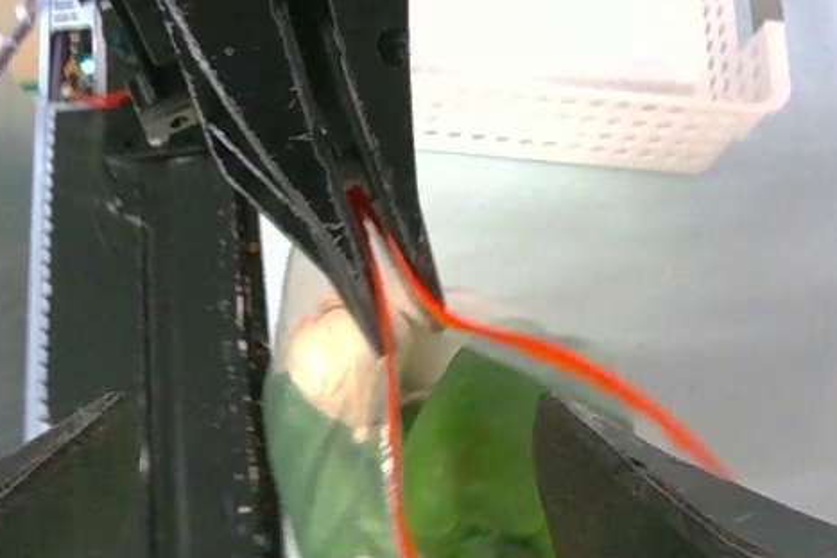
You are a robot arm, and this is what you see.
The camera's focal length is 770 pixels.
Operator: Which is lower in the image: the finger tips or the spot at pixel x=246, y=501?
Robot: the spot at pixel x=246, y=501
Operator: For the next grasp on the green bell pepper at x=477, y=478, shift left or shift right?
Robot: right
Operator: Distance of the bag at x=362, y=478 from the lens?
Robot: 22.8 cm
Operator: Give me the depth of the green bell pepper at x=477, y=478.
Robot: 21.3 cm
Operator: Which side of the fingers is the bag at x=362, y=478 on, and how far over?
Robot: right 0.8 cm
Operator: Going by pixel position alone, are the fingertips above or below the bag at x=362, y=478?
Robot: above
